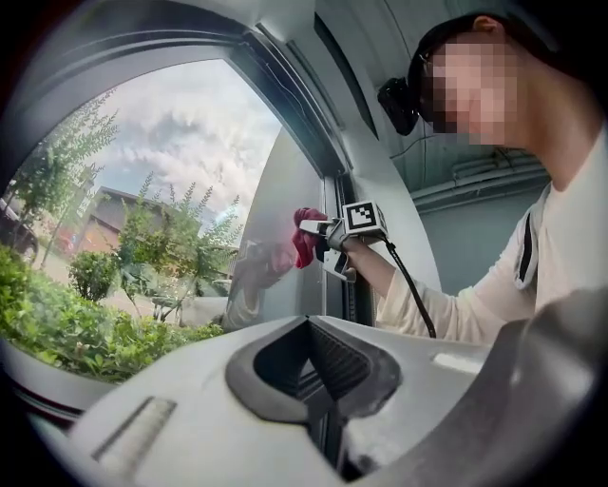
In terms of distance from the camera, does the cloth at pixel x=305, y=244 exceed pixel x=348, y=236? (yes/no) yes
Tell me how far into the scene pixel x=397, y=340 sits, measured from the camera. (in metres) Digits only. 0.06
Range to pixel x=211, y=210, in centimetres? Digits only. 208
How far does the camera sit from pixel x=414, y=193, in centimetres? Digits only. 153
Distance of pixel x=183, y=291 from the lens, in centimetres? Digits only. 168
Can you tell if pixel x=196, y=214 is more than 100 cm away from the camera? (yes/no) yes
